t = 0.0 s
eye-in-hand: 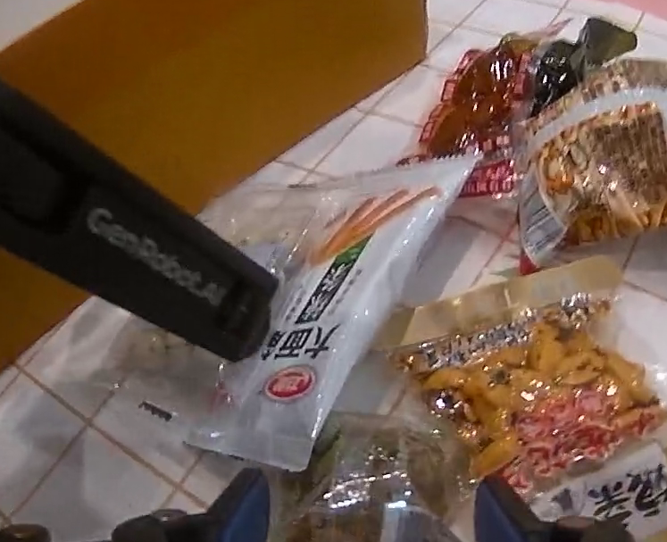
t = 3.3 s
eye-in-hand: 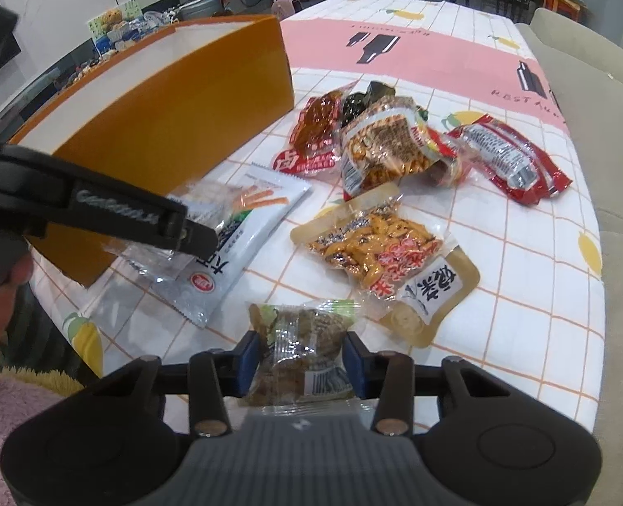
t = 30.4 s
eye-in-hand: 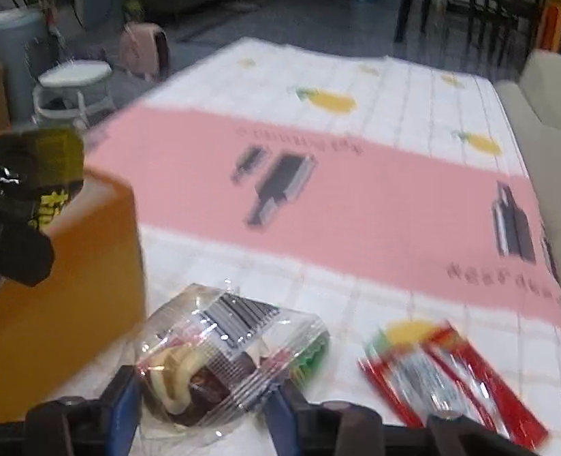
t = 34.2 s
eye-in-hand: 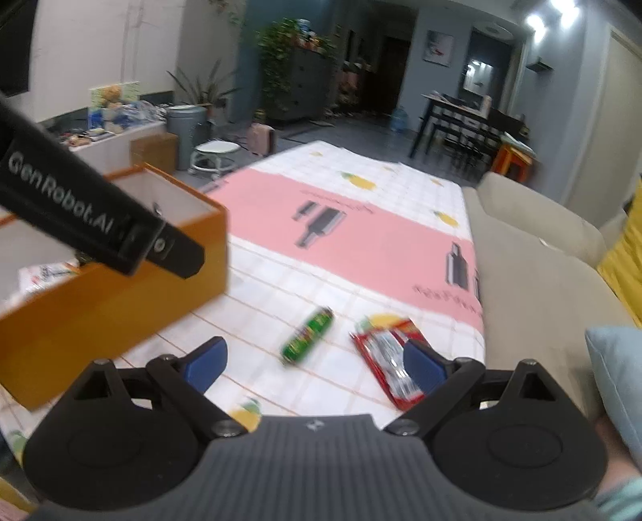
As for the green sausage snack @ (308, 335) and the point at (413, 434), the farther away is the green sausage snack @ (308, 335).
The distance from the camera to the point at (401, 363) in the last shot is 29 cm.
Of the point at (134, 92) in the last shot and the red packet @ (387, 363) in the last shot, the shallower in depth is the red packet @ (387, 363) in the last shot.
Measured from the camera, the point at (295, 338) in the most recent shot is 31 cm away.
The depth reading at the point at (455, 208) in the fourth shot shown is 78 cm.
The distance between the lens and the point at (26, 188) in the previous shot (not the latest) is 18 cm.
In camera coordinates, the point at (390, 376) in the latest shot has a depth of 29 cm.
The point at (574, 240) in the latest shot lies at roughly 79 cm from the camera.
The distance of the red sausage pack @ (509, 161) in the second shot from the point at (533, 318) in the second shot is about 15 cm.
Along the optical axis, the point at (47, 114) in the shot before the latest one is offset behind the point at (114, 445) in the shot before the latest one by 159 cm.
